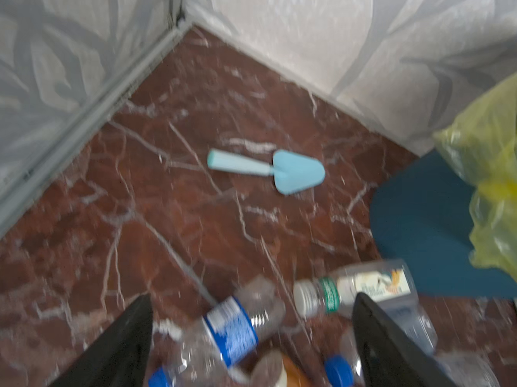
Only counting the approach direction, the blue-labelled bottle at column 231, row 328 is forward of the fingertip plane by 4.5 inches.
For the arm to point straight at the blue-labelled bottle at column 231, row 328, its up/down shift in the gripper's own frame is 7.4 inches down.
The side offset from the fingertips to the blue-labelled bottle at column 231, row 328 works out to 0.8 inches left.
